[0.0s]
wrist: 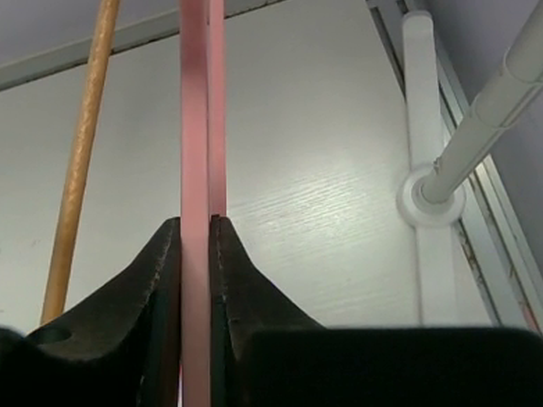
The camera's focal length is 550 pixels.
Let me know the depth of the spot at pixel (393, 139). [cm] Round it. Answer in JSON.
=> {"answer_cm": 55}
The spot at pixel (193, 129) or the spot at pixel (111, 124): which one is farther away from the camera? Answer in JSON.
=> {"answer": "spot at pixel (111, 124)"}
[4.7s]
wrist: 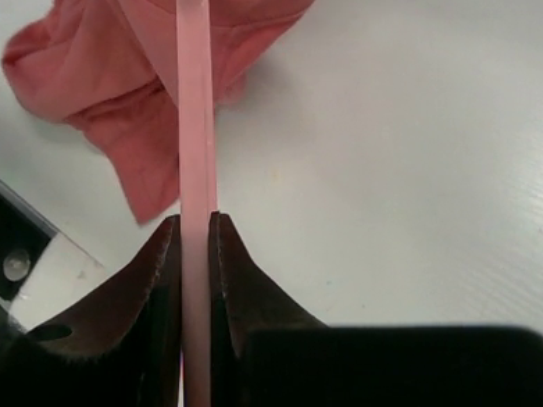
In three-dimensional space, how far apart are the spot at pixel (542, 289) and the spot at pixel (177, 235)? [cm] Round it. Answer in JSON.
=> {"answer_cm": 31}
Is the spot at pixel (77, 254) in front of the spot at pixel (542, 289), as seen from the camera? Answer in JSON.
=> {"answer": false}
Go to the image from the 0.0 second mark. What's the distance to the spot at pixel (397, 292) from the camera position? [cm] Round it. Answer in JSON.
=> {"answer_cm": 53}
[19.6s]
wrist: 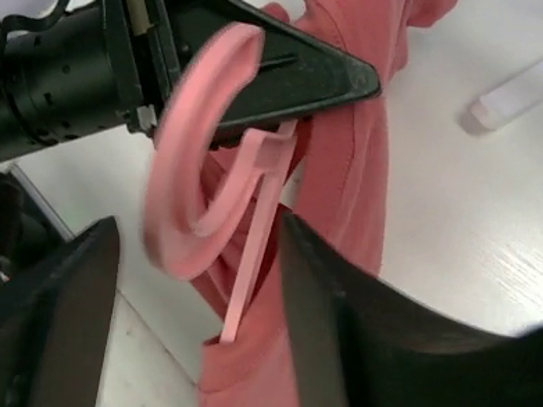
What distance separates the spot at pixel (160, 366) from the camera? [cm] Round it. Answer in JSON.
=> {"answer_cm": 52}
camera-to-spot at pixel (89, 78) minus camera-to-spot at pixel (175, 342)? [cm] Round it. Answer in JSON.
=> {"answer_cm": -30}
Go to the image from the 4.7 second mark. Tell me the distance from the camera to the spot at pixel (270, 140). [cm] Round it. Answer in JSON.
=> {"answer_cm": 44}
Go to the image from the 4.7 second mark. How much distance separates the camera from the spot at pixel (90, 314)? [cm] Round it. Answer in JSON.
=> {"answer_cm": 8}
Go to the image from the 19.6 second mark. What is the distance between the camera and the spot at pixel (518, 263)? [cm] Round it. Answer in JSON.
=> {"answer_cm": 50}
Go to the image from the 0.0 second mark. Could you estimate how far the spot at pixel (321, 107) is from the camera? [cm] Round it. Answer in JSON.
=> {"answer_cm": 56}
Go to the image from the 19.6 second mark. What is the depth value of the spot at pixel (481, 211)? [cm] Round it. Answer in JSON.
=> {"answer_cm": 51}
